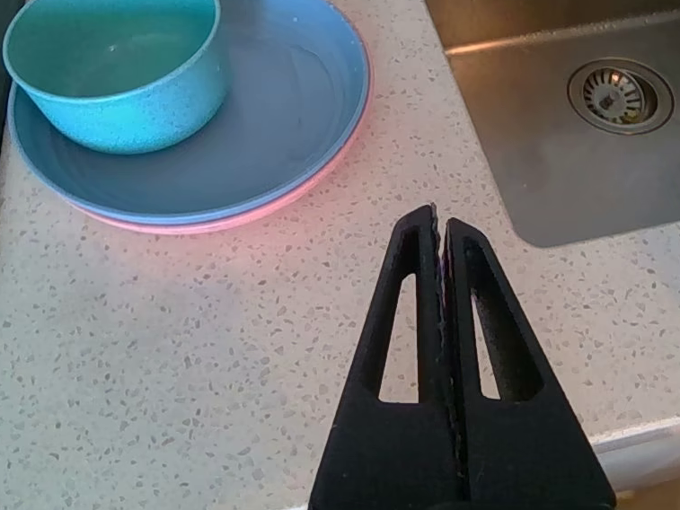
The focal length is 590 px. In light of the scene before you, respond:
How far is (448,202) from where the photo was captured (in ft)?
1.063

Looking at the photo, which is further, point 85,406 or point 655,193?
point 655,193

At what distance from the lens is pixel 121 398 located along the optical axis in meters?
0.285

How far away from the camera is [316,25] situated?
1.227 ft

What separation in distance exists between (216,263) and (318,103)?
0.117 metres

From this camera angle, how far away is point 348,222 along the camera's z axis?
32.2 cm

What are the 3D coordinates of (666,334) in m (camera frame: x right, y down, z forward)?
(0.160, 0.039, 0.274)

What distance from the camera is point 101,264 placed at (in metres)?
0.323

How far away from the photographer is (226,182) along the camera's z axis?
0.331 meters

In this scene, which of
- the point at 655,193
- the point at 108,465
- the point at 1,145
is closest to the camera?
the point at 108,465

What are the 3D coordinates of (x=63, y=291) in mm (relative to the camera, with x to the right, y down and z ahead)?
(-146, 19, 317)

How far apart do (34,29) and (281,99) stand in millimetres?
141

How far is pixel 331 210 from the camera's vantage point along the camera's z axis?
32.7 cm

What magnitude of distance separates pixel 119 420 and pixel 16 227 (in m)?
0.137

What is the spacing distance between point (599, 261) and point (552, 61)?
0.435 m

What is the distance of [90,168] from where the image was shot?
32.6 cm

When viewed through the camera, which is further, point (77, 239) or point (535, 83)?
point (535, 83)

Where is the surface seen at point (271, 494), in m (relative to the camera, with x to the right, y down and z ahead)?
(-0.029, 0.104, 0.256)

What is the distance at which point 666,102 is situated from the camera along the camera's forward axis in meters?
0.613

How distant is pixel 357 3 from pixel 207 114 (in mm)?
158

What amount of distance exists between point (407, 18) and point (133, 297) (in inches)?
10.26

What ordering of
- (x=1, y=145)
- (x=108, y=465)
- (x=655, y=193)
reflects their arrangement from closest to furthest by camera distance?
(x=108, y=465), (x=1, y=145), (x=655, y=193)

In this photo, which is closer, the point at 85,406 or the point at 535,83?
the point at 85,406
